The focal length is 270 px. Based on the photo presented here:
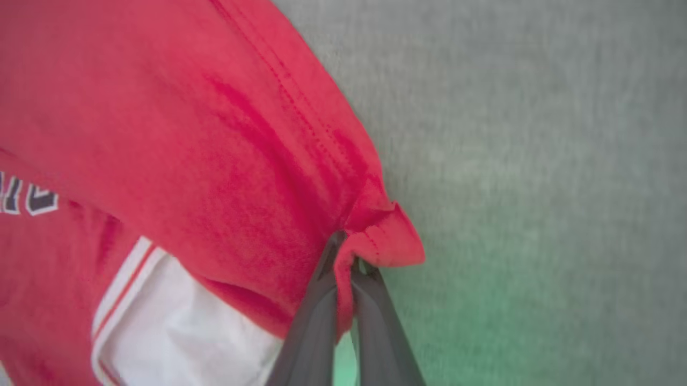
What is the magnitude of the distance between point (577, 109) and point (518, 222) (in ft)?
0.147

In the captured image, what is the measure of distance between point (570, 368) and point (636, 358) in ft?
0.076

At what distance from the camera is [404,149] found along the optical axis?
0.099m

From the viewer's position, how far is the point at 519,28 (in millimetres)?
95

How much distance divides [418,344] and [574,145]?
0.298 feet

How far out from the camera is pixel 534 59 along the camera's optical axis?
0.094 m

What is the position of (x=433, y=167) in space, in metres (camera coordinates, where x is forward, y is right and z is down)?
(0.098, 0.033, -0.009)

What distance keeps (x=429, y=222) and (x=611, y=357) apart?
79 millimetres

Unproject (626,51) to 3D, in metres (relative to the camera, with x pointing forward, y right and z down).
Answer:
(0.090, 0.101, -0.050)

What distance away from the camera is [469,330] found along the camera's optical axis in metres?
0.097

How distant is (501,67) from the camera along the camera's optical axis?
0.095m

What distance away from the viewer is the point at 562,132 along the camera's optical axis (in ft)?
0.302

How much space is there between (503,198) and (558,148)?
0.026 m

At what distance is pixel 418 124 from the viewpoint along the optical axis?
0.099 m

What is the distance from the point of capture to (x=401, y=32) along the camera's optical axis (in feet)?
0.330

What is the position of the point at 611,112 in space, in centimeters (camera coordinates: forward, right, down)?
(9.0, 9.4, -2.8)

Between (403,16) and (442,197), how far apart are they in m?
0.070

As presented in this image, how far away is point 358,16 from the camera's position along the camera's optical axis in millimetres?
103
